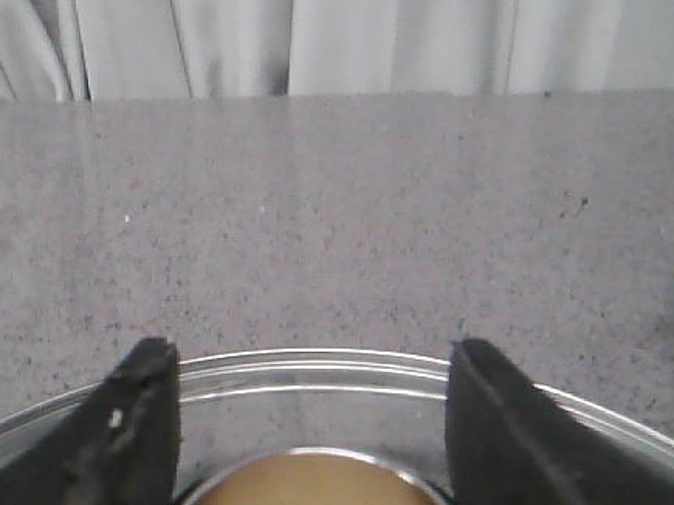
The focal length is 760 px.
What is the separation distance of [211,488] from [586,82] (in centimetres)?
58.2

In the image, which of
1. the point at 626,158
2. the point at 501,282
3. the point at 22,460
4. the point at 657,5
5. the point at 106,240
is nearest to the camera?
the point at 22,460

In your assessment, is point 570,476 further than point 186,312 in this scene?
No

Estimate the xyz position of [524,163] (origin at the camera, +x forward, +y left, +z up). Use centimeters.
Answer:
(48.8, -11.9, 5.7)

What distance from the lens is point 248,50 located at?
0.585 m

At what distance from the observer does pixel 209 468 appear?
7.80 inches

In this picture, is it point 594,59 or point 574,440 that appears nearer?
point 574,440

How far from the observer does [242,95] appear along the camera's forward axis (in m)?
0.604

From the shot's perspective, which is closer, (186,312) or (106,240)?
(186,312)

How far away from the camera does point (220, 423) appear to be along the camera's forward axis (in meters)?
0.247

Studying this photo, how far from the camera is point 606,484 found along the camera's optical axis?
8.0 centimetres

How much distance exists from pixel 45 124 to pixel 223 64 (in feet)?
0.476

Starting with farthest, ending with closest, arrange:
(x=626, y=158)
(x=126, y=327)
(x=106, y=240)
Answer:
(x=626, y=158)
(x=106, y=240)
(x=126, y=327)

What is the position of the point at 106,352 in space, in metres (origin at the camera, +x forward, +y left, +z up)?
(0.312, 0.094, -0.041)

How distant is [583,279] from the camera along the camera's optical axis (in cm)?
36.7

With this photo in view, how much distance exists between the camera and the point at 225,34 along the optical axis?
1.923 ft

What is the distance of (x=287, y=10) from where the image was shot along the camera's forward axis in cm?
57.6

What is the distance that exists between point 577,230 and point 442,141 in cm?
13.6

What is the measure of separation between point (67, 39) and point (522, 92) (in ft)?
1.177

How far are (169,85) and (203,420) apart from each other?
0.400 meters

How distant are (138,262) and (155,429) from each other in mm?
281

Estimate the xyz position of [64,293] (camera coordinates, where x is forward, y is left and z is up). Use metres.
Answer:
(0.348, 0.125, -0.019)

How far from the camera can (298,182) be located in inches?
18.11
